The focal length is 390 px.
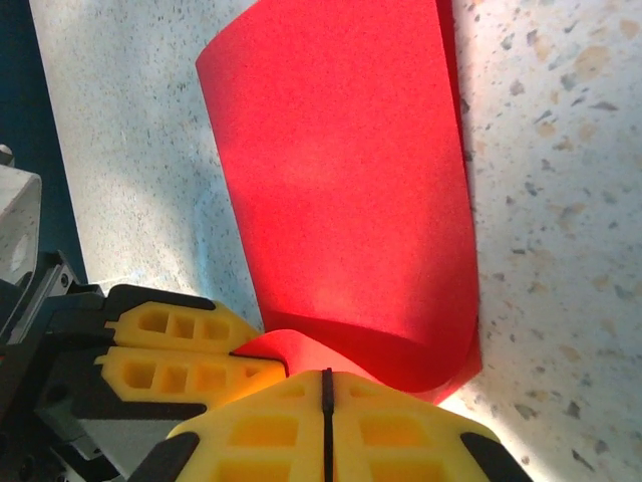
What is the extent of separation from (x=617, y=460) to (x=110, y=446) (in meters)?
0.132

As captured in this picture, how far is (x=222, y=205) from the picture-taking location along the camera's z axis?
175mm

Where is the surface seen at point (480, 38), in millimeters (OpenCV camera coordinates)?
(30, -39, 74)

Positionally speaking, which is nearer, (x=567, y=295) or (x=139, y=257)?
(x=567, y=295)

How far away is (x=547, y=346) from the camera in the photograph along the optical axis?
7.6cm

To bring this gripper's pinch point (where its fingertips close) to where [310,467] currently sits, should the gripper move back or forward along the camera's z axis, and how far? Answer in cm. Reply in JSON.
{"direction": "back", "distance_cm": 3.9}

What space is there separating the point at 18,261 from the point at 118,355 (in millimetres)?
42

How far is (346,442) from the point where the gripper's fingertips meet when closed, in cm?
3.4

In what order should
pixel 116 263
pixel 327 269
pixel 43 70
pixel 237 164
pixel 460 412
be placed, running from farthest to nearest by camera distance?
pixel 43 70 > pixel 116 263 > pixel 237 164 > pixel 327 269 > pixel 460 412

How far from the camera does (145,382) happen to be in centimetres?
13.2

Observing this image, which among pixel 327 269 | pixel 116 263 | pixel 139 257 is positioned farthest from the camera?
pixel 116 263

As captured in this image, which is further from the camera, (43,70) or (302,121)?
(43,70)

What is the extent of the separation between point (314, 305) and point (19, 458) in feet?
0.316

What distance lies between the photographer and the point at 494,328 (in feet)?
0.275

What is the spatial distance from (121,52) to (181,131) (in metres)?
0.098

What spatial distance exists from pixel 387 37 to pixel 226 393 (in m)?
0.117

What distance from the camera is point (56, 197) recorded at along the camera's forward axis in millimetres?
568

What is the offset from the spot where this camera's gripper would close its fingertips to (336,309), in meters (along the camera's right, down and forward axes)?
(0.003, -0.014, 0.030)

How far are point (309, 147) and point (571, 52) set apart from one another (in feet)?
0.225

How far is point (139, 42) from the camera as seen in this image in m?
0.215

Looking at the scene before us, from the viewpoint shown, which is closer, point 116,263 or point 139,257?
point 139,257

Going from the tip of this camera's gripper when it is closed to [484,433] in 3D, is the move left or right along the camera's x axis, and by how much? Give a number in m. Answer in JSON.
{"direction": "right", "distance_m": 0.024}

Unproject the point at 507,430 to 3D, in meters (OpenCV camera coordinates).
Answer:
(0.041, 0.041, 0.086)

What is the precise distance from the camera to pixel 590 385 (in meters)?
0.071

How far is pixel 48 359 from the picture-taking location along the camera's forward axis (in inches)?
5.06

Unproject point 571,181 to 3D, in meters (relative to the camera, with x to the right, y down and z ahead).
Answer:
(0.043, -0.011, 0.067)

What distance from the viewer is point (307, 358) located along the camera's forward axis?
13.8 cm
